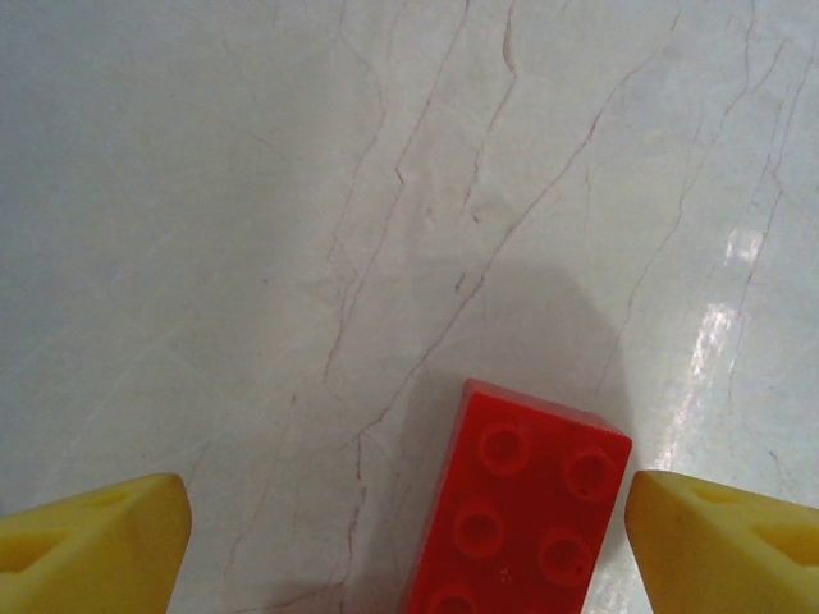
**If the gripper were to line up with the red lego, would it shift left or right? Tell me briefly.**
Right, no doubt.

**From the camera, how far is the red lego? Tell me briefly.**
Approximately 0.094 m.

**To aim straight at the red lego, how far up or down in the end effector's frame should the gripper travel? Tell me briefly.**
0.003 m down relative to the gripper axis.

